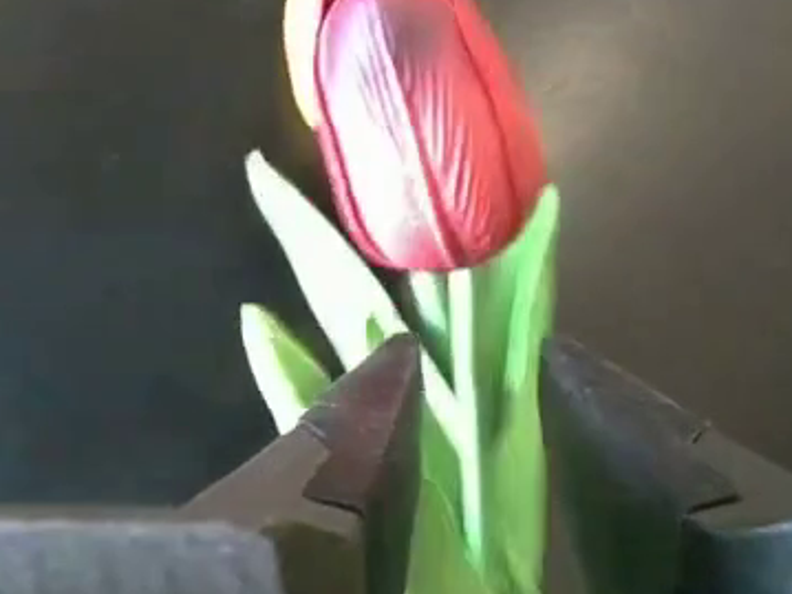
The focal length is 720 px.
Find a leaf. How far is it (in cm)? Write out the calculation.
Position in the image: (290, 374)
Endpoints: (254, 374), (305, 349)
Size in the image = √((305 - 254)² + (374 - 349)²) = 57 px
Physical size ≈ 1.0 cm
Depth = focal length × physical size / size in the image = 720 × 1.0 / 57 = 12.6 cm
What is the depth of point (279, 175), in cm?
13.9
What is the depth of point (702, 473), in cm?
6.5
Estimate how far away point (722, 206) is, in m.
0.163
